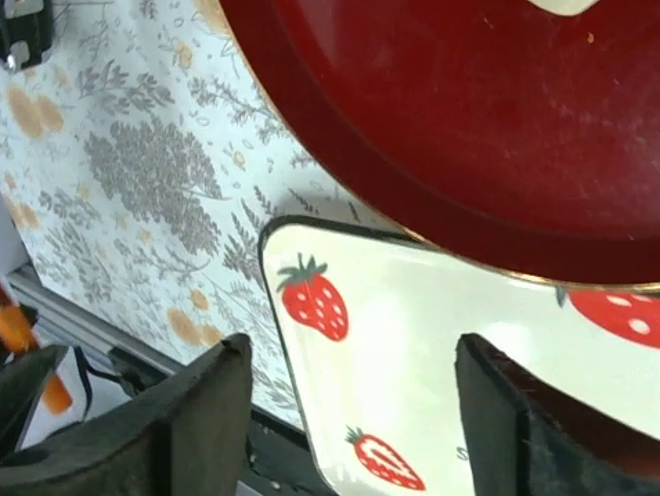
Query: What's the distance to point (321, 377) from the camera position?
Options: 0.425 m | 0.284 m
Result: 0.425 m
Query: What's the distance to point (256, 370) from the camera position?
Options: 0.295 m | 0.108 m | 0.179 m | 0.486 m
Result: 0.486 m
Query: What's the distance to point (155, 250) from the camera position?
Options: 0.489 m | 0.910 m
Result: 0.489 m
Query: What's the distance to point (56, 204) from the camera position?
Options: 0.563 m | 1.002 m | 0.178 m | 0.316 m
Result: 0.563 m
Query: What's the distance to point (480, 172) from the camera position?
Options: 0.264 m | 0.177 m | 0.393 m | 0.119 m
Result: 0.264 m
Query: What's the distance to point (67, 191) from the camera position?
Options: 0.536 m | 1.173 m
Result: 0.536 m
